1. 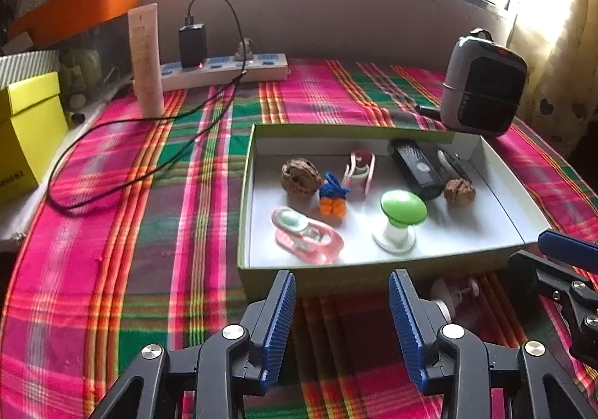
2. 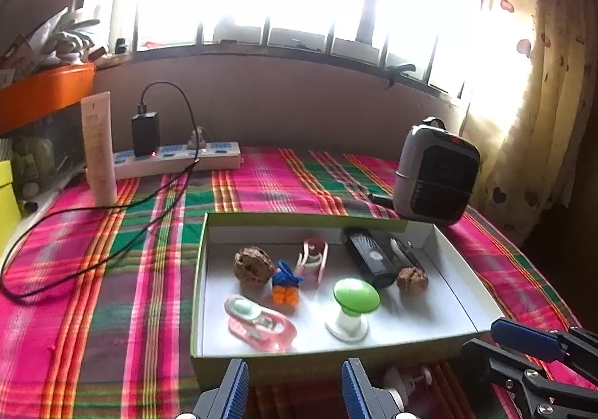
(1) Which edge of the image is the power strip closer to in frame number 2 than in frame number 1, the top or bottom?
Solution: Bottom.
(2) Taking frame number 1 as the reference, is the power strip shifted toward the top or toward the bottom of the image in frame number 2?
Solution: Toward the bottom.
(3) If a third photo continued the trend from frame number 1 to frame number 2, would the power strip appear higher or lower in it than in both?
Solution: Lower.
